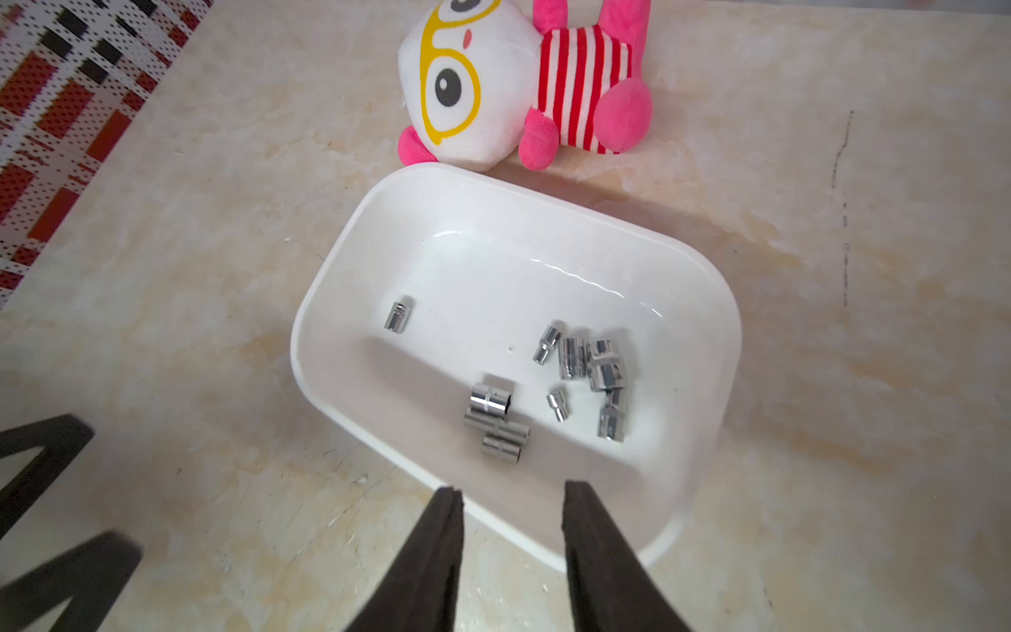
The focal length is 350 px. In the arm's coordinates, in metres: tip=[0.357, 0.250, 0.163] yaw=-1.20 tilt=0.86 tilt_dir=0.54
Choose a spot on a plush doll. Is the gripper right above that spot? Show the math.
Plush doll: at (507, 82)
Spot straight below the gripper: (554, 485)
Gap right in the picture ≈ -0.016 m
Gap up in the picture ≈ 0.246 m
Picture right, in the arm's axes = (cos(yaw), sin(yaw)) = (cos(-1.20), sin(-1.20)) = (0.362, -0.932)
Picture up, in the arm's axes = (-sin(yaw), cos(yaw)) = (0.932, 0.362)
Move = gap right × picture right + gap up × picture up = -0.016 × (0.362, -0.932) + 0.246 × (0.932, 0.362) = (0.223, 0.104) m
Goal = tip + move = (0.357, 0.250) + (0.223, 0.104) = (0.580, 0.354) m
Distance to move = √(0.223² + 0.104²) = 0.246 m
Lined up (within 0.02 m)? 0.246 ≥ 0.02, so no
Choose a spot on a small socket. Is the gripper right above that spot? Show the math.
Small socket: at (553, 334)
Spot straight below the gripper: (554, 485)
Gap right in the picture ≈ 0.004 m
Gap up in the picture ≈ 0.092 m
Picture right, in the arm's axes = (cos(yaw), sin(yaw)) = (cos(-1.20), sin(-1.20)) = (0.362, -0.932)
Picture up, in the arm's axes = (-sin(yaw), cos(yaw)) = (0.932, 0.362)
Move = gap right × picture right + gap up × picture up = 0.004 × (0.362, -0.932) + 0.092 × (0.932, 0.362) = (0.087, 0.030) m
Goal = tip + move = (0.357, 0.250) + (0.087, 0.030) = (0.444, 0.280) m
Distance to move = √(0.087² + 0.030²) = 0.092 m
Lined up (within 0.02 m)? 0.092 ≥ 0.02, so no
